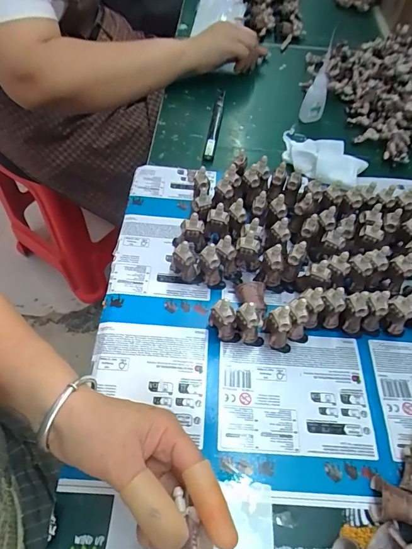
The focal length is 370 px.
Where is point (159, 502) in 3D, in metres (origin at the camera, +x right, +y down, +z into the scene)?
(-0.029, 0.140, 0.225)

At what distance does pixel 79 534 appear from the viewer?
10.63 inches

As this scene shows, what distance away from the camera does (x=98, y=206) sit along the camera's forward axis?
832 mm

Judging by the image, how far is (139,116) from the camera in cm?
75.2

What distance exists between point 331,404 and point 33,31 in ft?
1.896

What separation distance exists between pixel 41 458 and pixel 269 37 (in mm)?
767

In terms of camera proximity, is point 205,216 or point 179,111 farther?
point 179,111

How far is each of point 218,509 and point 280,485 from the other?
0.078 metres

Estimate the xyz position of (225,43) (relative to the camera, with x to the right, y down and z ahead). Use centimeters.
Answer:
(3.0, -35.1, 55.7)

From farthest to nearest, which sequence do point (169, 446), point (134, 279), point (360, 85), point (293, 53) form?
point (293, 53) > point (360, 85) > point (134, 279) > point (169, 446)

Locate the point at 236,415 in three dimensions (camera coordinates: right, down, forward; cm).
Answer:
(2.7, 12.3, 32.1)

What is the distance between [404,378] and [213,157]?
1.135ft

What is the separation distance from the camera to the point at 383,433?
0.318 metres

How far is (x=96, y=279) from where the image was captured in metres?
1.129

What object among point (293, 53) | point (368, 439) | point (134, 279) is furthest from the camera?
point (293, 53)

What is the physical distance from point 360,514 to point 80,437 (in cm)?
22.2

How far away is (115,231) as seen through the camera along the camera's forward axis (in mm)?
1016

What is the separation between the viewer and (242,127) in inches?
21.43

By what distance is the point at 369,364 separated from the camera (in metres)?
0.353

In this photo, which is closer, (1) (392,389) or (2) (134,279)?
(1) (392,389)

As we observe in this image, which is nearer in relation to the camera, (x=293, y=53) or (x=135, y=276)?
(x=135, y=276)

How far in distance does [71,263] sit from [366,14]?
957 millimetres

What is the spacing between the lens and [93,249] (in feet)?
3.495
